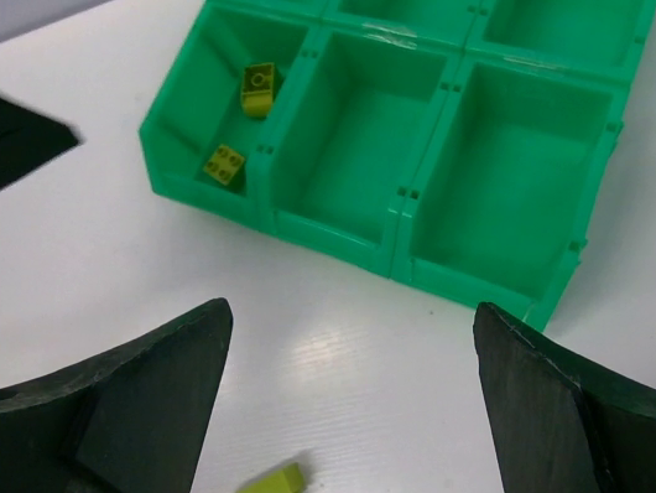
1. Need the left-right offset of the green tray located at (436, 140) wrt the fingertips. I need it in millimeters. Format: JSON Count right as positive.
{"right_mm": 53}
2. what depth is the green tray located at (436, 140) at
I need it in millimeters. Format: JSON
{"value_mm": 354}
